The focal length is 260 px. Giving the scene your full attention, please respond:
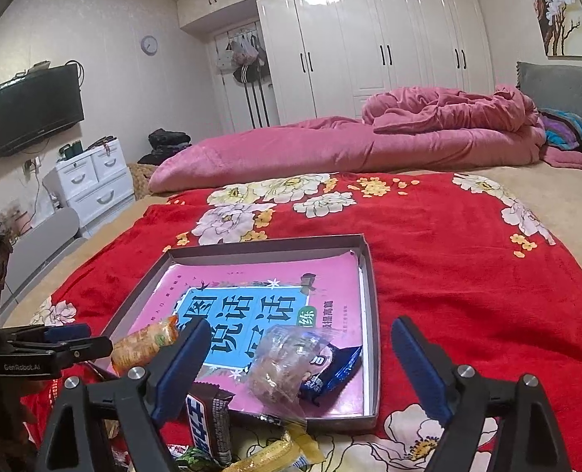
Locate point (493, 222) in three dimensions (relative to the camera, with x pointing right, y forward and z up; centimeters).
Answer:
(30.4, 29.7, 2.5)

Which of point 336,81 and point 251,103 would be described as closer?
point 336,81

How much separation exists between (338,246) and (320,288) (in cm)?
6.6

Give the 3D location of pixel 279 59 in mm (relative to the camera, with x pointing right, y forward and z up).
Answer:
(-143, 2204, 1853)

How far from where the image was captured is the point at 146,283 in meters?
0.325

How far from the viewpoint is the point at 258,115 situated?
316.2 centimetres

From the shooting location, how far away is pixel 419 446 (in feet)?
0.357

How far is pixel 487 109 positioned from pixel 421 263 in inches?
28.98

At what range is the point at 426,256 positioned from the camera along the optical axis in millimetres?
274

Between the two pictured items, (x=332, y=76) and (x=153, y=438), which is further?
(x=332, y=76)

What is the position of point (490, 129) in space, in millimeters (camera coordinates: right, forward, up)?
(650, 596, 368)

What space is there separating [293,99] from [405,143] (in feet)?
7.173

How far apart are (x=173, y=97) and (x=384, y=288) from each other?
2930 millimetres

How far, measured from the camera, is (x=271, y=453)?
120 millimetres

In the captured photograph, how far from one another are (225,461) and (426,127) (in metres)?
0.800

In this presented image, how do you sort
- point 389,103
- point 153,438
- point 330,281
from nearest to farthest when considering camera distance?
point 153,438 → point 330,281 → point 389,103

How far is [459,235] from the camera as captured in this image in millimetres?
292

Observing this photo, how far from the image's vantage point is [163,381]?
0.215 feet

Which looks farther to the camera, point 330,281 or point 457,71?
point 457,71

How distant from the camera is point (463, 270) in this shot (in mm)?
237

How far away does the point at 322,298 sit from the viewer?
0.270 metres

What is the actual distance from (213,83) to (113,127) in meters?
1.825

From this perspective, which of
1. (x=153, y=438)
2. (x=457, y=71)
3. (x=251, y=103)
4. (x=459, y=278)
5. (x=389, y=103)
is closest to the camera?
(x=153, y=438)
